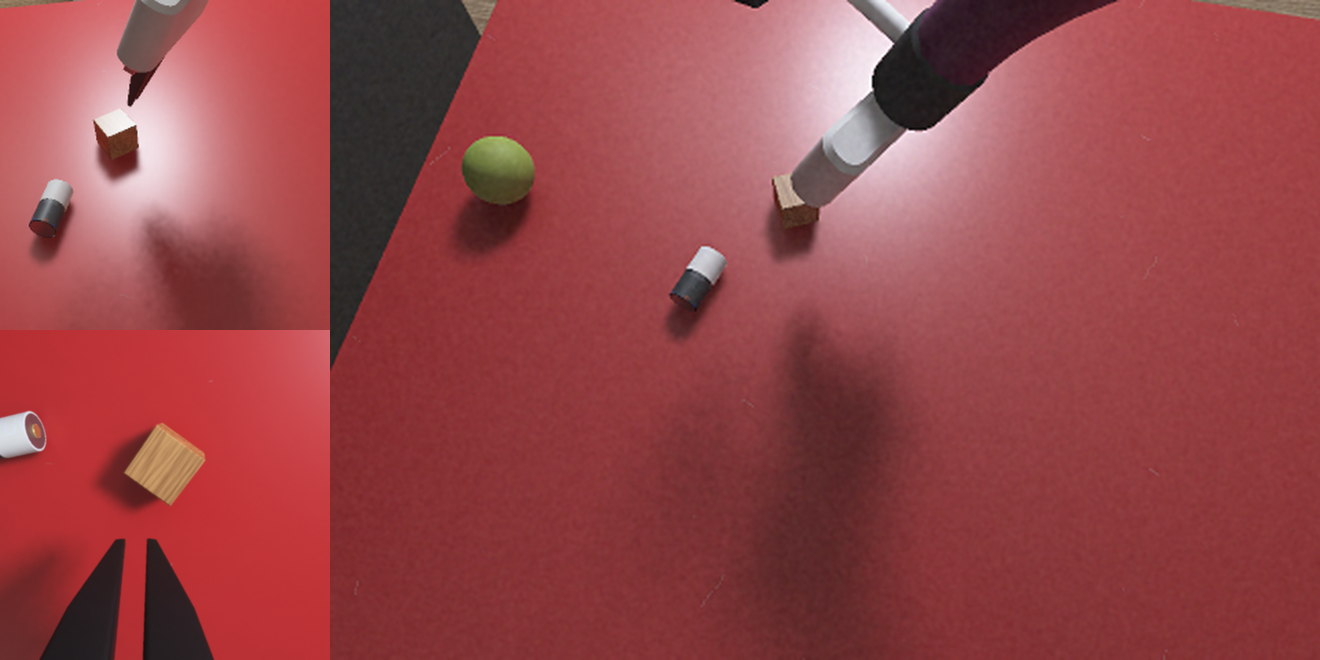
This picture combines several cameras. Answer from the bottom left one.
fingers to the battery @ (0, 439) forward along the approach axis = 2.8 inches
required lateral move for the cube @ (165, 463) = Right
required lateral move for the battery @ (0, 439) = Left
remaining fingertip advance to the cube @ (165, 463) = 1.9 inches
